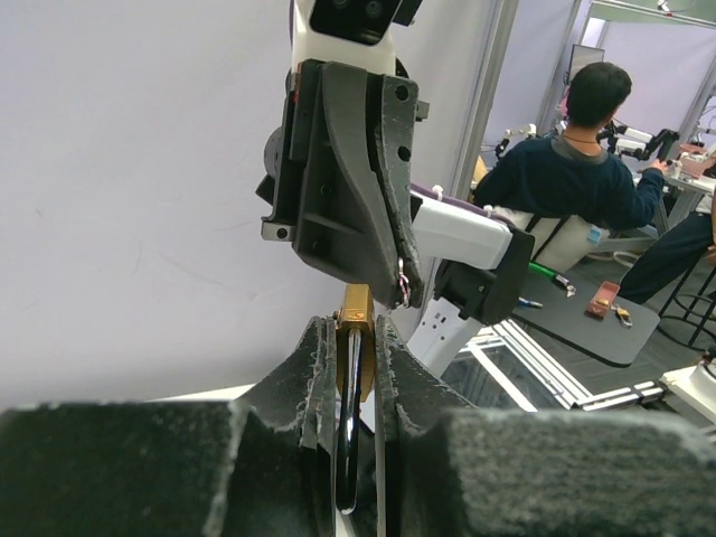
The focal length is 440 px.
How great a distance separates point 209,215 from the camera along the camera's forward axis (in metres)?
0.671

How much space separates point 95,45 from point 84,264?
300 millimetres

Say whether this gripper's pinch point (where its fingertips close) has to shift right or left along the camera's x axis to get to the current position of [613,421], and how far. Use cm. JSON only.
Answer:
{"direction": "right", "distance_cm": 1.9}

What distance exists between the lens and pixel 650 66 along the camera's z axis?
9.615 feet

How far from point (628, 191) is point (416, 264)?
69.51 inches

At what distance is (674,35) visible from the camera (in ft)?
9.252

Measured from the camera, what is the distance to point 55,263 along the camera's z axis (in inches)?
24.54

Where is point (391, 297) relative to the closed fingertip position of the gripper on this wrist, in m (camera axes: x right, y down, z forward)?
(0.013, -0.008, 0.030)

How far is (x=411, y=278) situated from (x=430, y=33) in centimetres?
59.6

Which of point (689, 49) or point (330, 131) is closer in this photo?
point (330, 131)

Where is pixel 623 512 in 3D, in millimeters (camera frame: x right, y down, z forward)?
(17, 16, 28)

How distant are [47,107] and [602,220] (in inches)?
70.45

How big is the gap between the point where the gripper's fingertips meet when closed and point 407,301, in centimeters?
4.0

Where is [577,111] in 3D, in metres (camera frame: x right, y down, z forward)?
(0.770, -0.567, 1.526)

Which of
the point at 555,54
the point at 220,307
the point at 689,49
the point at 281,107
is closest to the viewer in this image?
the point at 281,107

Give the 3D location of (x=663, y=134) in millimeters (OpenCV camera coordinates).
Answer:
(1636, -740, 2323)

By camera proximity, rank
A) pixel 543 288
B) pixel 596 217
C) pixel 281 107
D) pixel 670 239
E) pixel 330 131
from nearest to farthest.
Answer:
1. pixel 330 131
2. pixel 281 107
3. pixel 543 288
4. pixel 596 217
5. pixel 670 239

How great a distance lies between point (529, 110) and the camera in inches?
104.35

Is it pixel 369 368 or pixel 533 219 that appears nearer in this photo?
pixel 369 368

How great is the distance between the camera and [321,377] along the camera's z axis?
3.58 inches

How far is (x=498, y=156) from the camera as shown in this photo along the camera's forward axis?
2.419m

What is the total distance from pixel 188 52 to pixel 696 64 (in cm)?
348.8

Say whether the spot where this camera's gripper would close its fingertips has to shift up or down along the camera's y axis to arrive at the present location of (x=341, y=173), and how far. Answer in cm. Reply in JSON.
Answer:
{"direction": "up", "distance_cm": 6.7}

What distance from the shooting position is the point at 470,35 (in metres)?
0.674

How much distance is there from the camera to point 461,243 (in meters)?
0.461

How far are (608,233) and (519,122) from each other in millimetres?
1121

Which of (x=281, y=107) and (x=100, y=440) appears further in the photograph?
(x=281, y=107)
